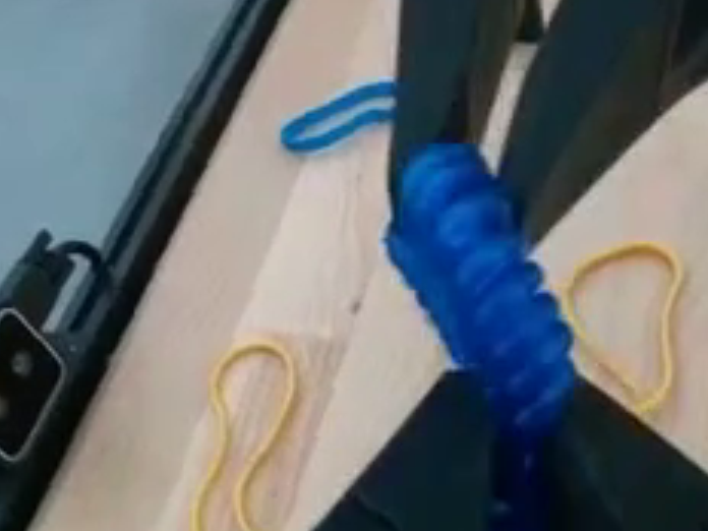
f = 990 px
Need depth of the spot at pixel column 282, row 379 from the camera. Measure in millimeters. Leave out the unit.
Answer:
376
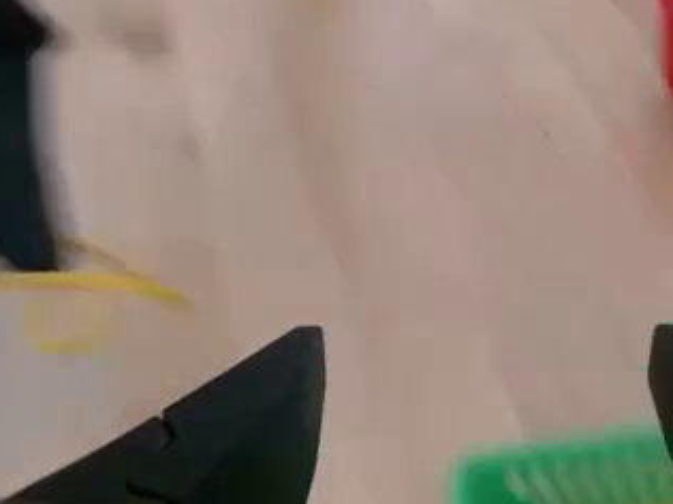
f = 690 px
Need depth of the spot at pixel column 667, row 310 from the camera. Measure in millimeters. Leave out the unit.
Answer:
266
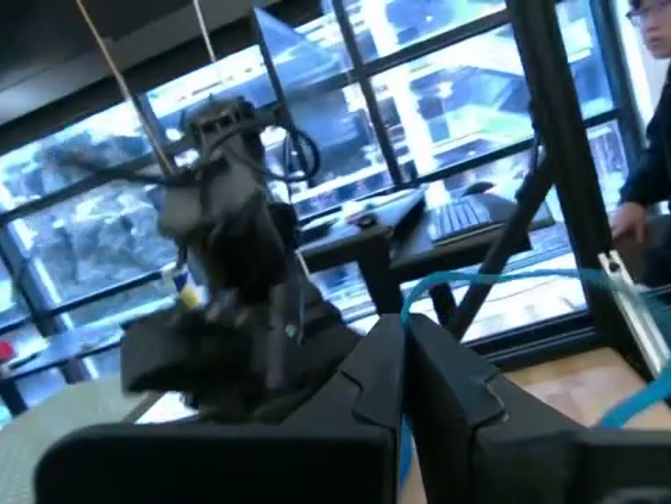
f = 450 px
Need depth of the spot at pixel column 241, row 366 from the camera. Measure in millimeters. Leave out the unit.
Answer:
257
